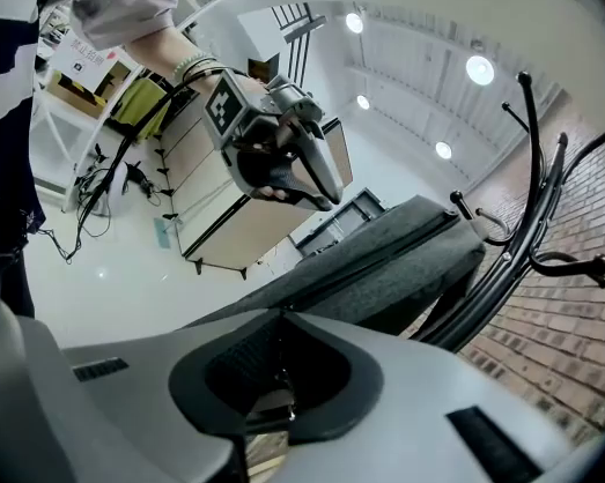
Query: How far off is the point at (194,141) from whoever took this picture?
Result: 5.3 ft
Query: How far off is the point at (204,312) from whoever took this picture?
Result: 3.9 ft
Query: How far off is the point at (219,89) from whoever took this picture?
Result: 0.4 ft
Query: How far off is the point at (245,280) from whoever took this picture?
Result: 6.4 ft
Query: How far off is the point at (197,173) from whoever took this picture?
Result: 4.8 ft
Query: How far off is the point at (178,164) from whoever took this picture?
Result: 5.3 ft
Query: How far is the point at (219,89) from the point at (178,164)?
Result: 7.1 ft
